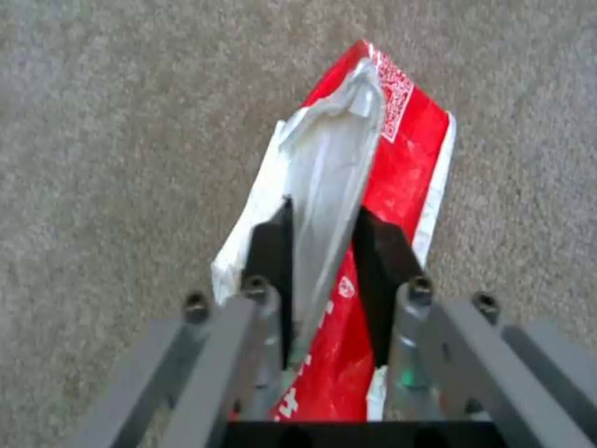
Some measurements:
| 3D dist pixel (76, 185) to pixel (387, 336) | 16.1 cm |
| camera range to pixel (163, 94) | 16.6 cm |
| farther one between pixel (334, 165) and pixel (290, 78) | pixel (290, 78) |
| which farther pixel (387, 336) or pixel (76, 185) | pixel (76, 185) |
